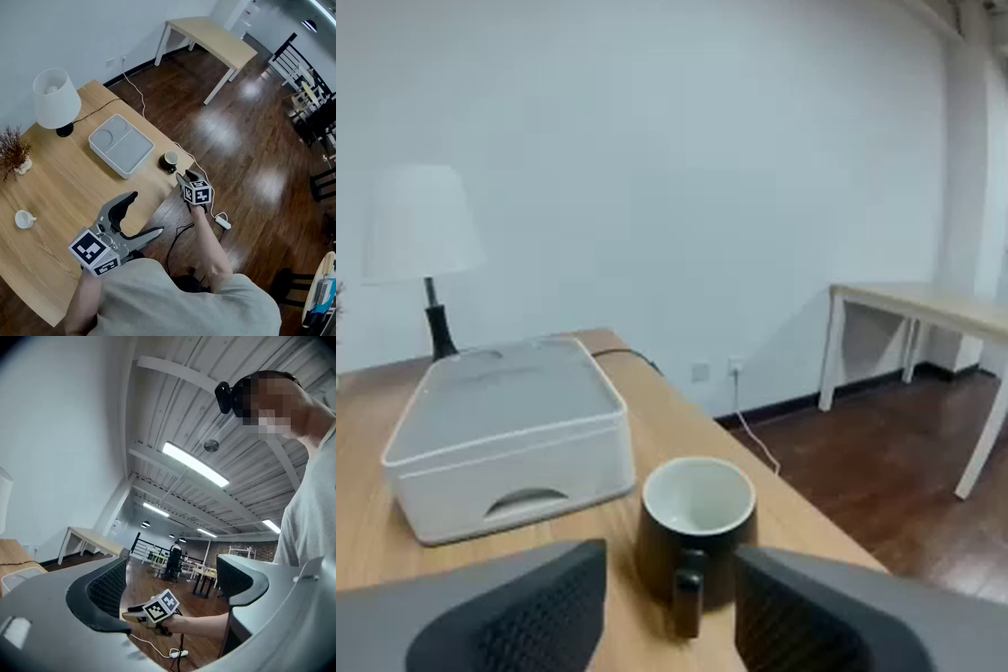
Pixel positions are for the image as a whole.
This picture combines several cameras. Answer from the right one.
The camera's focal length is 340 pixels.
- What's the z-distance of pixel [481, 415] from the camera in m?
= 0.26
- When you look at this photo, can you tell me which of the two, pixel [580, 402] or pixel [945, 362], is positioned farther away from the camera that took it?
= pixel [945, 362]
- Camera distance of pixel [955, 168] in m?
= 1.81
